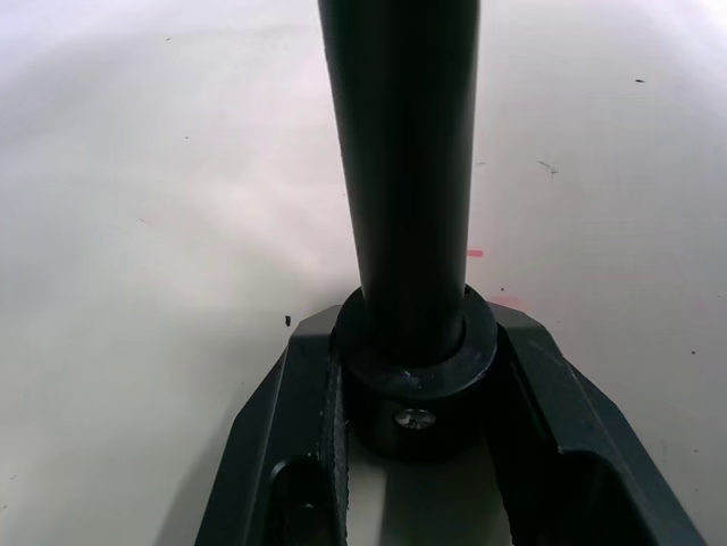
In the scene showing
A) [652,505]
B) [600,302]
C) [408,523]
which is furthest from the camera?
[600,302]

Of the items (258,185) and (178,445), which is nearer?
(178,445)

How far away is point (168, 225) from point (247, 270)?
0.04 meters

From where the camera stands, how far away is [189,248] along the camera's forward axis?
0.432 feet

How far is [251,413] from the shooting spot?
0.210 ft

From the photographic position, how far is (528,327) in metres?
0.07

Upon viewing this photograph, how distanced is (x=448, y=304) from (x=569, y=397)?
0.069ft

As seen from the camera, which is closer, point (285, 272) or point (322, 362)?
point (322, 362)

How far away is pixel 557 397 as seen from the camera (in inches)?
2.46

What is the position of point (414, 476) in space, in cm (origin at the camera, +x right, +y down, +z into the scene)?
(0.9, 3.8, 8.4)

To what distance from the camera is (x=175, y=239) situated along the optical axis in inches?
5.30

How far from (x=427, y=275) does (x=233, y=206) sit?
0.315ft

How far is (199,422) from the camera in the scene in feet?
0.31

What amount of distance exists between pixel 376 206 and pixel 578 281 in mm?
79

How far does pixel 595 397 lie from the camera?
0.06 m

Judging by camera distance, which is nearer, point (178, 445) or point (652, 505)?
point (652, 505)

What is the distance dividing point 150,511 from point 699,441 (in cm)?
10.8

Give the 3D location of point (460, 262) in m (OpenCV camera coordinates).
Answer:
(0.014, -0.001, 0.064)

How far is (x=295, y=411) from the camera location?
0.203ft

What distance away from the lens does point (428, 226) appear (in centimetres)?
5.7

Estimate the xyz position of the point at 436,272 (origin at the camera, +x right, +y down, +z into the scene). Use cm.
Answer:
(1.0, 0.0, 6.1)

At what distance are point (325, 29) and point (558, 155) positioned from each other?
4.68 inches

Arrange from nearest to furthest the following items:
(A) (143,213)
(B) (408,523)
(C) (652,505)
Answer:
(C) (652,505) → (B) (408,523) → (A) (143,213)
